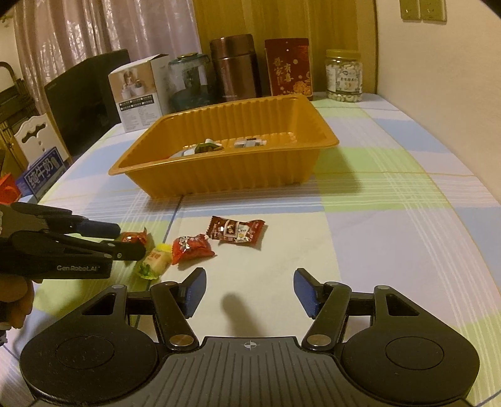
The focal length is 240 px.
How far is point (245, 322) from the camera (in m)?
0.163
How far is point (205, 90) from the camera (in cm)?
51.5
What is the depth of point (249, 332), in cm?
15.6
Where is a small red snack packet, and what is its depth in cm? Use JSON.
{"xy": [187, 248], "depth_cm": 20.6}
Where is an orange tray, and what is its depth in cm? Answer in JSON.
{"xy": [294, 130], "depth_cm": 38.1}
